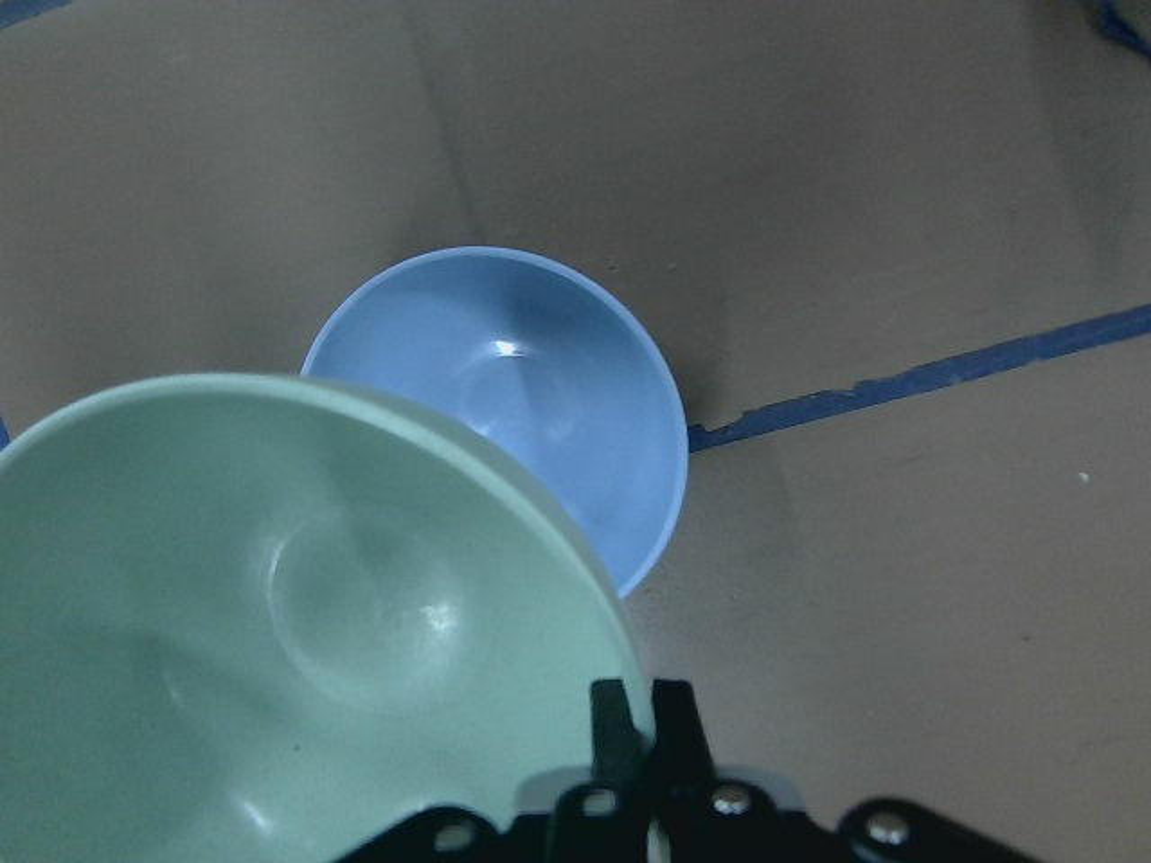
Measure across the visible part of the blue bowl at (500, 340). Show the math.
True size ≈ 11.8 cm
Edge pixels: (376, 276), (682, 490)
Size in pixels = √((682 - 376)² + (490 - 276)²) = 373 px
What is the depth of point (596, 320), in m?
0.27
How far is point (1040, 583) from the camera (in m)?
0.31
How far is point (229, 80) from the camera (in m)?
0.32
